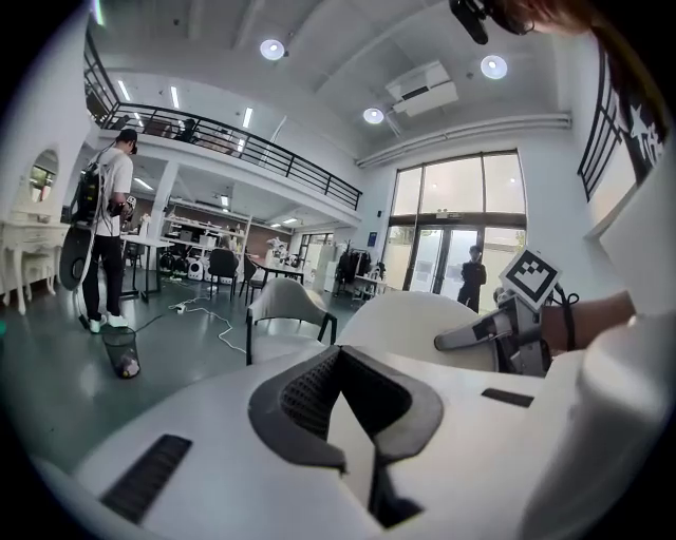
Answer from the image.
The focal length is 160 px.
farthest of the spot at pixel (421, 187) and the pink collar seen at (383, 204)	not in view
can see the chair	yep
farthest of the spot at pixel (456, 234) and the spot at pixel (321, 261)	the spot at pixel (321, 261)
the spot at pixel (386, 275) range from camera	442 centimetres
